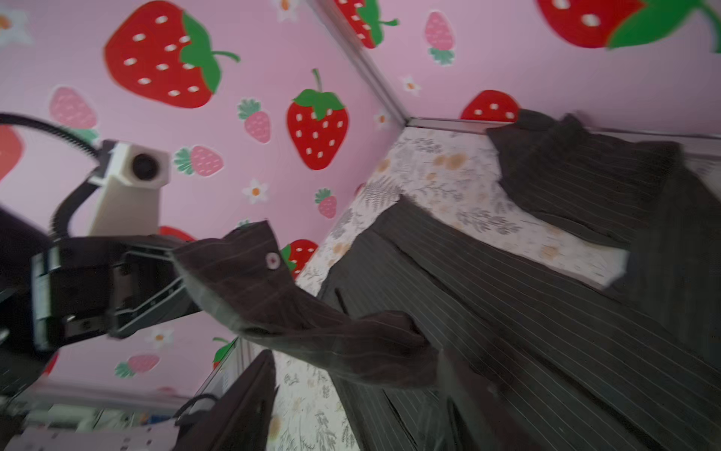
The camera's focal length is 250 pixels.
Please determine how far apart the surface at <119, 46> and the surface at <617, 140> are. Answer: roughly 804 mm
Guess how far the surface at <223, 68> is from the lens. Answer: Its depth is about 535 mm.
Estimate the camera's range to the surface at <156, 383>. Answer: Close to 695 mm.
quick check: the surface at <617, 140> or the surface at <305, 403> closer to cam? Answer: I'd say the surface at <617, 140>.
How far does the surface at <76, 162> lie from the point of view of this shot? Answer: It's roughly 485 mm from the lens.
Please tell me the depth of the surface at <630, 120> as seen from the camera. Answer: Its depth is about 329 mm.
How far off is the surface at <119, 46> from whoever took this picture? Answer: That's 459 mm.
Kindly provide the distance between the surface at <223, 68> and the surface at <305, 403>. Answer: Somewhere around 650 mm.
